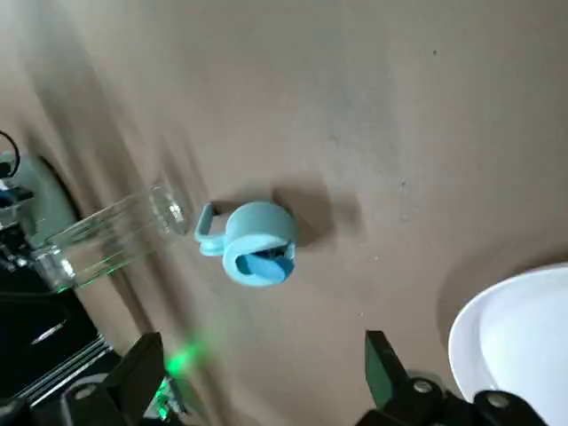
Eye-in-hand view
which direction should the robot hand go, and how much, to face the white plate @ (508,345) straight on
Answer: Right 15.7 centimeters and down 4.1 centimeters.
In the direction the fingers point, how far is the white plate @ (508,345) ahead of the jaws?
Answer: Approximately 6.9 centimeters.
